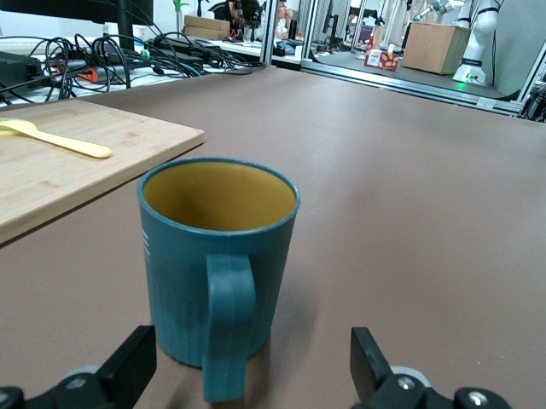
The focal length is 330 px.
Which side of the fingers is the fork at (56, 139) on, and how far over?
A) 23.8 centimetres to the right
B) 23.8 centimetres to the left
B
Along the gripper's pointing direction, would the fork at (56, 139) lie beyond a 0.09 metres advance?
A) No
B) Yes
B
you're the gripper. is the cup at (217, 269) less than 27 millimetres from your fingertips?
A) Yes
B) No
B
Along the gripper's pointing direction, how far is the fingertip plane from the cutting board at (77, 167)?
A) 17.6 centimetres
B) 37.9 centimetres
A
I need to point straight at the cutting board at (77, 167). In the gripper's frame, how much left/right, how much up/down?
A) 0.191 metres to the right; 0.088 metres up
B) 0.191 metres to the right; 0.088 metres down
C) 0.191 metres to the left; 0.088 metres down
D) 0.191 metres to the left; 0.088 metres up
D
